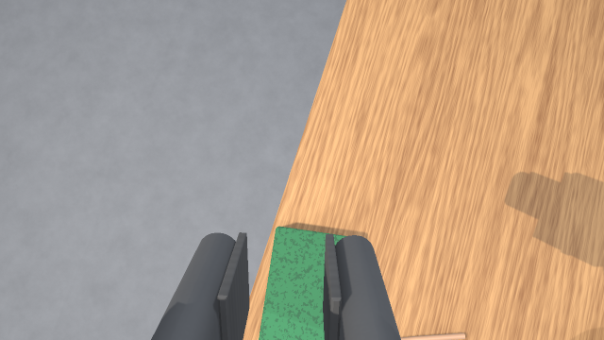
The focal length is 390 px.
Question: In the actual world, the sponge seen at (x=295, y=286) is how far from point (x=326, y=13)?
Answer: 40.7 inches

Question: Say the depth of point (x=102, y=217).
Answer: 42.4 inches

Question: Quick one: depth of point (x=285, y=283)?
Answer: 13.9 inches

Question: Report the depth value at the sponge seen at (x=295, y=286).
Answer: 13.9 inches

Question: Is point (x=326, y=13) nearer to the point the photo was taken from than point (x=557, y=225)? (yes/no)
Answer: No

